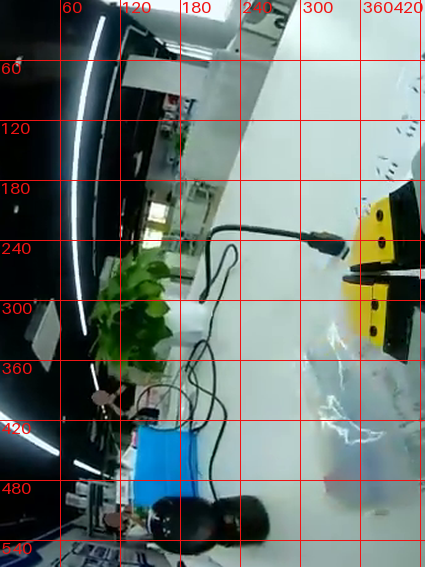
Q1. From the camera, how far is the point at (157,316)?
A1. Approx. 604 millimetres.

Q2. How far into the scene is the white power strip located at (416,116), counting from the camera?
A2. Approx. 123 millimetres.

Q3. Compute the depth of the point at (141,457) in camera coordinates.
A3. Approx. 503 millimetres.

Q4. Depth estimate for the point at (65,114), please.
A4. Approx. 2541 millimetres.

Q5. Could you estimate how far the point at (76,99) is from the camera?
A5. Approx. 2591 millimetres.

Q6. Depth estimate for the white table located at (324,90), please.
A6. Approx. 257 millimetres.

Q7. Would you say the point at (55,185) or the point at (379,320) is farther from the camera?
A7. The point at (55,185).

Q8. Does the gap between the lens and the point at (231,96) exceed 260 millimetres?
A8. Yes.

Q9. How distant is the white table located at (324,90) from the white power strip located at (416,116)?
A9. Approx. 188 millimetres.

